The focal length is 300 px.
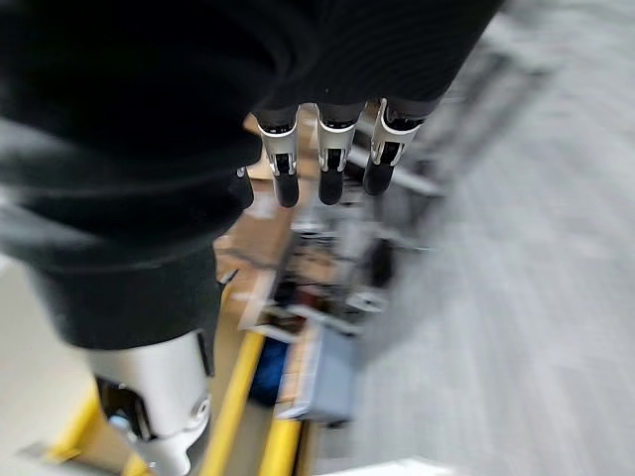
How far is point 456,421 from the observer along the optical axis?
3.166ft

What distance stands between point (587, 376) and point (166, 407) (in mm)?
903

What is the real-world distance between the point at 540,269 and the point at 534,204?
22.8 cm

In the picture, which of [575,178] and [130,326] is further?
[575,178]

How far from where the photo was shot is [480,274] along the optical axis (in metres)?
1.09

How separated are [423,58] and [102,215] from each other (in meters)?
0.06

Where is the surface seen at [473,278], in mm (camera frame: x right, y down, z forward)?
(617, 99, 1119)

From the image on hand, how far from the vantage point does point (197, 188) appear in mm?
52

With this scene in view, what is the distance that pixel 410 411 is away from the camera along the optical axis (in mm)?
1205

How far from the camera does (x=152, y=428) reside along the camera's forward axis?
0.396 ft

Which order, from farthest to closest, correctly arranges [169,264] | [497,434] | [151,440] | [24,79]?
[497,434]
[151,440]
[169,264]
[24,79]

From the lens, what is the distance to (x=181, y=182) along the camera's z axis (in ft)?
0.15

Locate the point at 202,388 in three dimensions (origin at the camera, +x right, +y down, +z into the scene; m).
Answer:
(-0.046, 0.059, 0.130)

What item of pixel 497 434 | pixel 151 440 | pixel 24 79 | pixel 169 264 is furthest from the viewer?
pixel 497 434

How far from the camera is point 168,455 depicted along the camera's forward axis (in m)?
0.14

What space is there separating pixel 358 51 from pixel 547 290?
1.03 meters

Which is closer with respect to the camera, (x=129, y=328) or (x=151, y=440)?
(x=129, y=328)

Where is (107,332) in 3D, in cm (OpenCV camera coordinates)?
(-5.7, 2.3, 8.4)

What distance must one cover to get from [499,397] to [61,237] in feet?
3.56

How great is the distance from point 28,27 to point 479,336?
3.868ft

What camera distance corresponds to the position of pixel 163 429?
123 millimetres

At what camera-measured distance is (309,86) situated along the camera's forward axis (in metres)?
0.05

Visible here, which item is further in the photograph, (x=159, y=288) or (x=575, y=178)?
(x=575, y=178)
